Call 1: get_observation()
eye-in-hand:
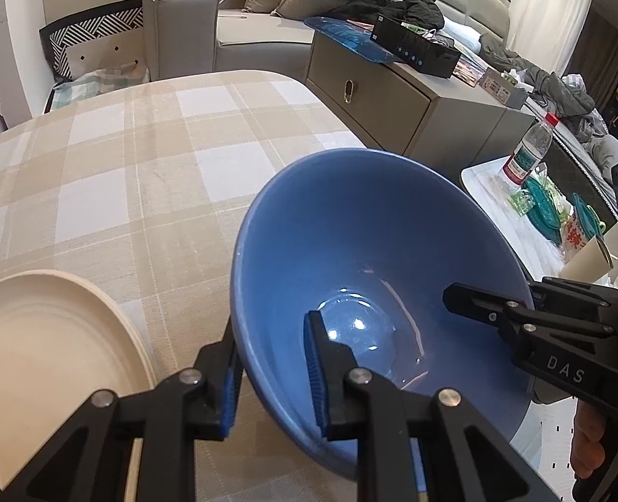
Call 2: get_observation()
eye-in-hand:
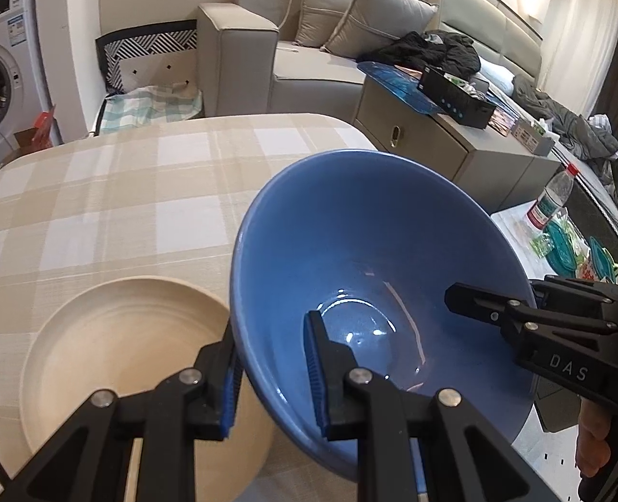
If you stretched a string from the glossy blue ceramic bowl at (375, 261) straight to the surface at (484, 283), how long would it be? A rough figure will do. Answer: 7cm
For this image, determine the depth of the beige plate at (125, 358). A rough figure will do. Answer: 20cm
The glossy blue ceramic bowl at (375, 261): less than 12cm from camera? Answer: no
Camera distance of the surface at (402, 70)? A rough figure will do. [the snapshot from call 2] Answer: 74cm
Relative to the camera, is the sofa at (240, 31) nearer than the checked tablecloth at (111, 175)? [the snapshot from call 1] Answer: no
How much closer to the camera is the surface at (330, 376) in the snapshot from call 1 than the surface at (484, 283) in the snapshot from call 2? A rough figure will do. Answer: 8cm
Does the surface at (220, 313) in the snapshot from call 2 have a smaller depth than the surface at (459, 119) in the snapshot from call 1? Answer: yes
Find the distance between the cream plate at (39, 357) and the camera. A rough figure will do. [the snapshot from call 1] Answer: 13cm
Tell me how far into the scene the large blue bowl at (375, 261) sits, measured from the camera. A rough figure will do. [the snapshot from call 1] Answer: 17cm
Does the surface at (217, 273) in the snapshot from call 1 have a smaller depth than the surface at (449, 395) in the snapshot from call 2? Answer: no
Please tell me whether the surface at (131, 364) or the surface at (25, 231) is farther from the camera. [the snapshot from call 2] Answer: the surface at (25, 231)
